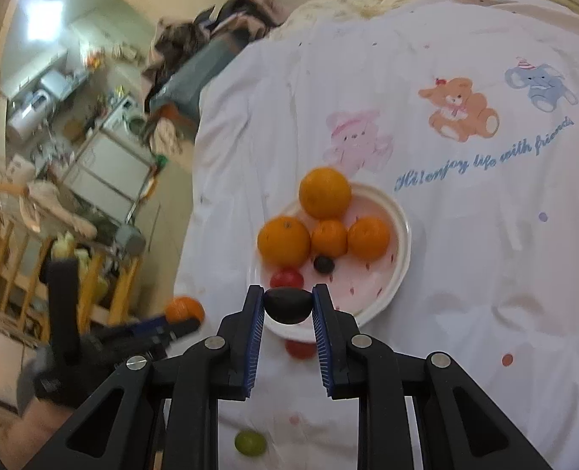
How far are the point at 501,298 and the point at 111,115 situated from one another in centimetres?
314.3

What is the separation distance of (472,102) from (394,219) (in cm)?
22.1

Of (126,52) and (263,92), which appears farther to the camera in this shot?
(126,52)

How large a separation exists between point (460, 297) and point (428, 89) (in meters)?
0.315

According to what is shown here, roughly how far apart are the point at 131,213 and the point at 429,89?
257.6 centimetres

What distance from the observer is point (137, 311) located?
144.4 centimetres

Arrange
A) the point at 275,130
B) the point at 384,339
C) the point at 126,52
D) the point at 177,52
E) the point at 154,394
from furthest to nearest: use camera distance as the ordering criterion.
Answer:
1. the point at 126,52
2. the point at 177,52
3. the point at 275,130
4. the point at 384,339
5. the point at 154,394

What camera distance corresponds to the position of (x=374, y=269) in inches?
10.50

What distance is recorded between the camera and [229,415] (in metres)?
0.243

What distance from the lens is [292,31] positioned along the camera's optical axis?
669 millimetres

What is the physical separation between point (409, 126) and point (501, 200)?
167mm

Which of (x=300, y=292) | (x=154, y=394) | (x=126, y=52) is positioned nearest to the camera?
(x=154, y=394)

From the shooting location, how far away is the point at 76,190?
1.767 metres

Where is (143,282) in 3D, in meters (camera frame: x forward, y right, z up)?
(1.552, -0.977, -0.324)

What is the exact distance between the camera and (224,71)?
2.043ft

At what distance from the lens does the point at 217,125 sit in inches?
21.40

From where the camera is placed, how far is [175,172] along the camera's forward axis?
6.982ft

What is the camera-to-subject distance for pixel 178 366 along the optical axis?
0.070 metres

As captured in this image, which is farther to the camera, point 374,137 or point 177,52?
point 177,52

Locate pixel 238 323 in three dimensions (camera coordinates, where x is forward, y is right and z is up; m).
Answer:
(0.091, -0.019, -0.033)

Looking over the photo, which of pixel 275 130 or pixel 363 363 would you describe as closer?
pixel 363 363

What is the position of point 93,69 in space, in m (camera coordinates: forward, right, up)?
(1.884, -2.235, 1.858)

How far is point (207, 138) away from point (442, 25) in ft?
1.977
